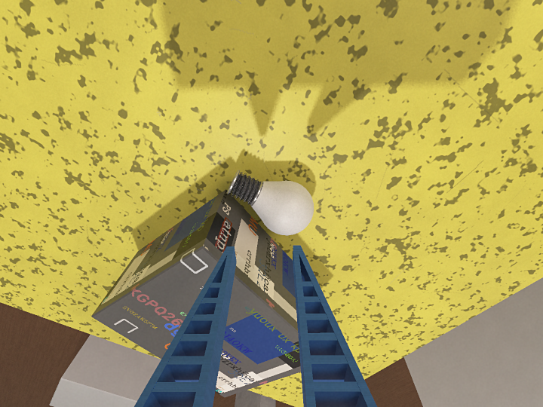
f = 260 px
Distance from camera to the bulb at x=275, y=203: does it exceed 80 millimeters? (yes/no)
yes
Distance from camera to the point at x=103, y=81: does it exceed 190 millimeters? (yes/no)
no
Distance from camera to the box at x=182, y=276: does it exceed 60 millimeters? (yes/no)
yes
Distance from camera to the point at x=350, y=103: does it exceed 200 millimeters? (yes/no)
no
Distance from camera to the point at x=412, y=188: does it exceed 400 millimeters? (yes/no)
no
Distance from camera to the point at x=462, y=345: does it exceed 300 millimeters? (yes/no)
yes
